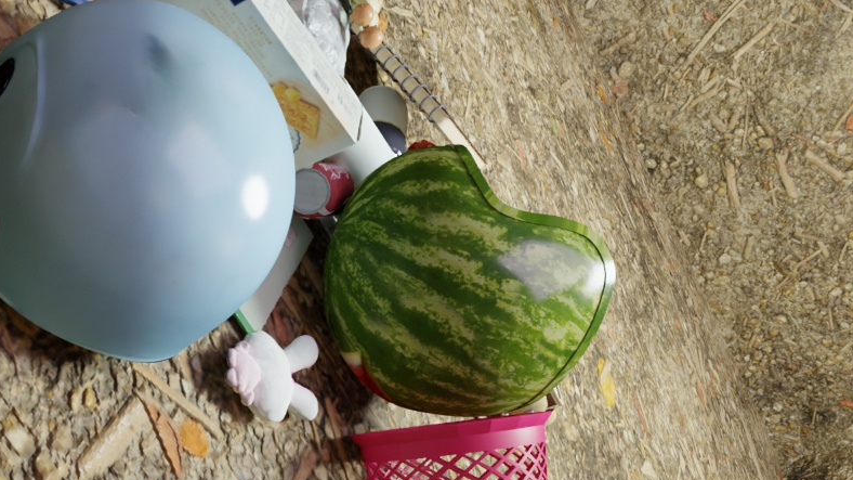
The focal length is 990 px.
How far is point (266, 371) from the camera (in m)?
0.79
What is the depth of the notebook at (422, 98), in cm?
118.5
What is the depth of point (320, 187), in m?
0.93
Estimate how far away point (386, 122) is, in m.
1.12
